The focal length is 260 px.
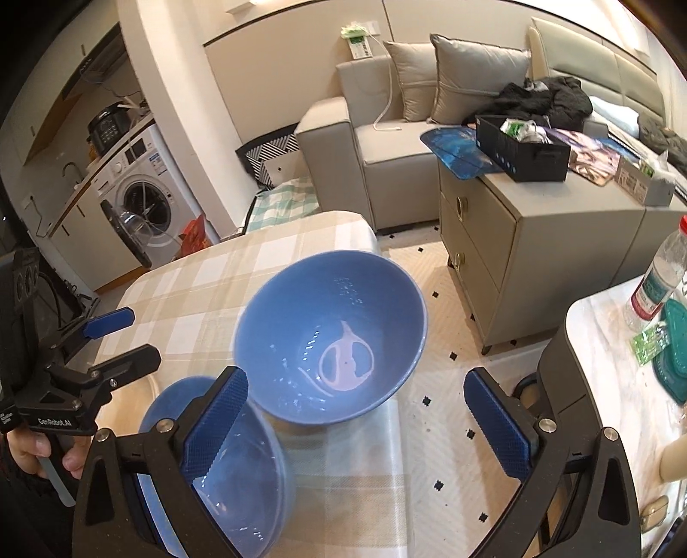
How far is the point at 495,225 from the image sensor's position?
1.293 ft

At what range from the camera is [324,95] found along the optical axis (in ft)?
3.825

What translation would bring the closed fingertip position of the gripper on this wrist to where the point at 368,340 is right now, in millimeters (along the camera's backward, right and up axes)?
(-137, 11, -8)

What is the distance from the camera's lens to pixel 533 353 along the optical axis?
0.624 metres

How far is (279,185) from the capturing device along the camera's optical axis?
1473 mm

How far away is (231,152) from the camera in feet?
4.020

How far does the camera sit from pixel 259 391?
19.2cm

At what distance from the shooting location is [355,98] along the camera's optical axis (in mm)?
1098

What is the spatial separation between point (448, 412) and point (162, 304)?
71.3 centimetres

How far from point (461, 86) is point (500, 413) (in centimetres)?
118.1

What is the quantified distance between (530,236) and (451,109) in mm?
918

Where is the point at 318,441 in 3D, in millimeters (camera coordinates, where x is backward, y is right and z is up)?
(-227, -37, -141)

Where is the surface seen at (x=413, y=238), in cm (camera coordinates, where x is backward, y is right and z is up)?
(-104.0, 23.4, 23.5)

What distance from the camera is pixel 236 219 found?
1261 millimetres

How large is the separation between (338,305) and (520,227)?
0.276 m

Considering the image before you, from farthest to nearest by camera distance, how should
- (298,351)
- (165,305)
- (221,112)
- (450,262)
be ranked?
(221,112)
(450,262)
(165,305)
(298,351)

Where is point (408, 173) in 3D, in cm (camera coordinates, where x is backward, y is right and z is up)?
(-84.1, 18.2, 43.4)

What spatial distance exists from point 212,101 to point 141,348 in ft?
5.121

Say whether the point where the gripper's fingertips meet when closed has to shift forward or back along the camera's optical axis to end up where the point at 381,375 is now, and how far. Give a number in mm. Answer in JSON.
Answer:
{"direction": "forward", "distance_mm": 104}

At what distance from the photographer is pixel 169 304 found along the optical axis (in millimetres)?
427

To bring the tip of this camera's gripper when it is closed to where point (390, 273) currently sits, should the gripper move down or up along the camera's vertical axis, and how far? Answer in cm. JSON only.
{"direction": "up", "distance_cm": 5.7}

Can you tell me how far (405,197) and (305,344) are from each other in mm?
817

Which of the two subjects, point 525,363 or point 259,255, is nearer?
point 259,255

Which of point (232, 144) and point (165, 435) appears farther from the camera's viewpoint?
point (232, 144)

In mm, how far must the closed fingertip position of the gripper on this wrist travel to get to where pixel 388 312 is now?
124

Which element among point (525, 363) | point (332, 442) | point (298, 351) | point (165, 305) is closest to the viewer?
point (332, 442)

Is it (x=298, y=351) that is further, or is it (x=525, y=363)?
(x=525, y=363)
